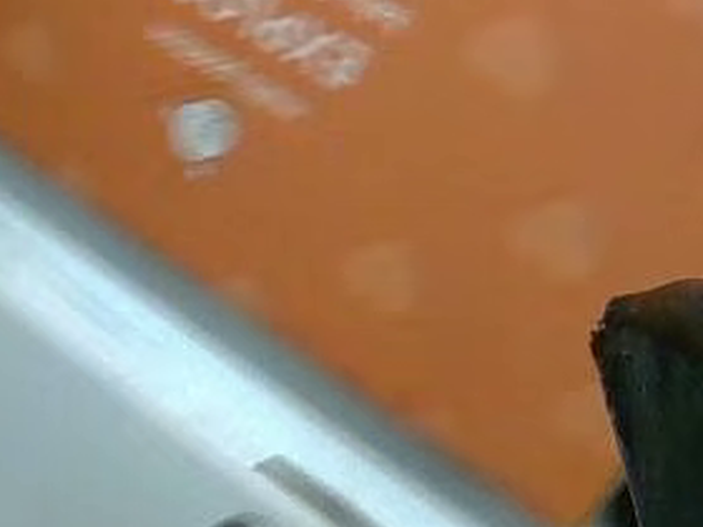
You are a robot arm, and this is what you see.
The point at 666,465 vs the orange cardboard box at 385,144: is the first one farther from the camera? No
For this photo, is the point at 164,194 or the point at 661,304 closer to the camera? The point at 661,304
Checking: how far is the orange cardboard box at 385,144 from the point at 164,194, in mm? No need to be exact. Approximately 88 mm
Please determine how far apart the point at 671,176 and the point at 199,232 are. [mm] No need to be exact. Approximately 160 mm
How far apart are the point at 661,304 and the point at 546,136 in real space, point to point, in mm? No need to be exact. Approximately 246 mm
What's the camera depth reading for the point at 199,232, in mm? No need to be exact. Approximately 375 mm
Camera distance of the point at 204,447, in mm? No need to be exact. Approximately 367 mm
